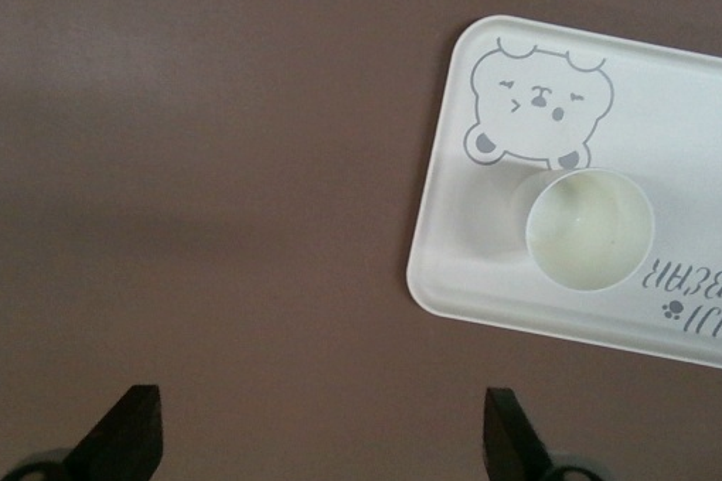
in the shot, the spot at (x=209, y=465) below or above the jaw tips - Below.
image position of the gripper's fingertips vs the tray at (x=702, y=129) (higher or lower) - Lower.
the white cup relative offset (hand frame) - Right by 18.1 cm, up by 3.2 cm and forward by 24.7 cm.
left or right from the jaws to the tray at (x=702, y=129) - Right.
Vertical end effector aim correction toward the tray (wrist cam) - Up.
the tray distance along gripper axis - 23.9 cm.
